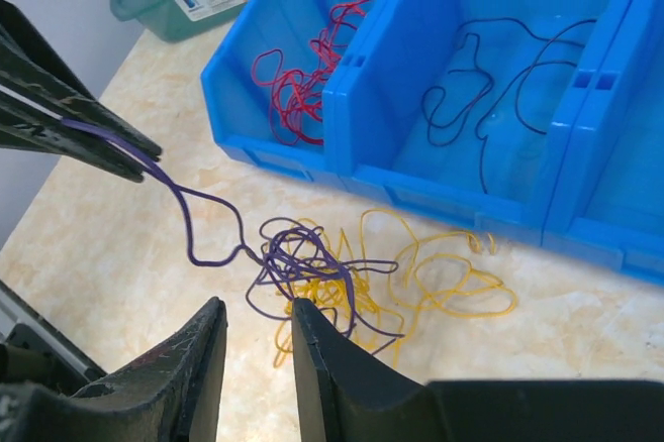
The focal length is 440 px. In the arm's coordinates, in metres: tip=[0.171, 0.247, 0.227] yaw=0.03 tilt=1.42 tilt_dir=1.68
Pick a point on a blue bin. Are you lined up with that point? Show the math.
Blue bin: at (624, 214)
Where the gripper would land, going straight down: (403, 408)
Gap right in the picture ≈ 0.170 m
Gap up in the picture ≈ 0.110 m
Picture right, in the arm's axes = (cos(yaw), sin(yaw)) = (cos(0.03), sin(0.03)) = (1.000, 0.030)
Picture up, in the arm's axes = (-sin(yaw), cos(yaw)) = (-0.030, 1.000)
Move = gap right * picture right + gap up * picture up = 0.170 * (1.000, 0.030) + 0.110 * (-0.030, 1.000) = (0.167, 0.115) m
Target = tip + move = (0.171, 0.247) + (0.167, 0.115) = (0.338, 0.362) m
Distance to move = sqrt(0.167^2 + 0.115^2) = 0.203 m
Lined up (within 0.02 m)? 0.203 >= 0.02, so no
